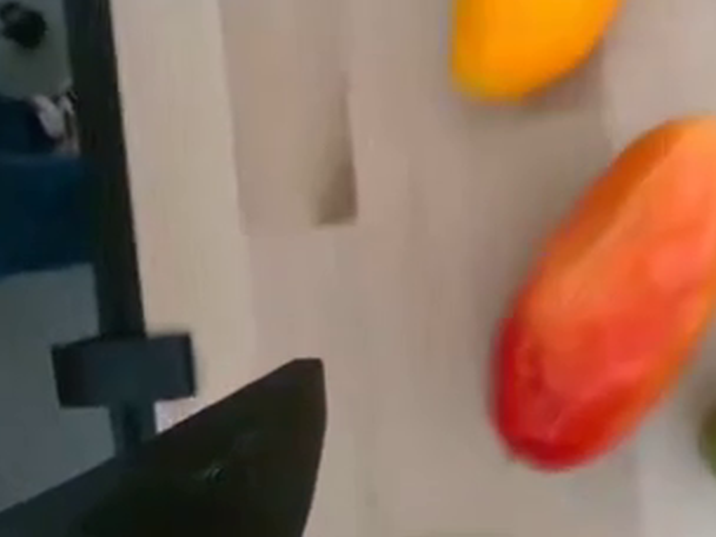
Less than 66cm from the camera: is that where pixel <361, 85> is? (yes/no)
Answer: yes
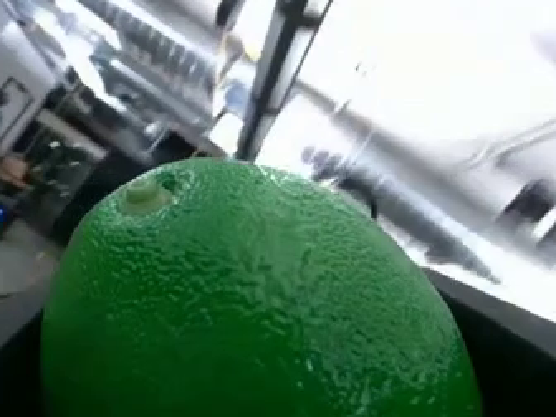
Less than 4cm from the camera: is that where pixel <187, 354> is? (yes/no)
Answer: no
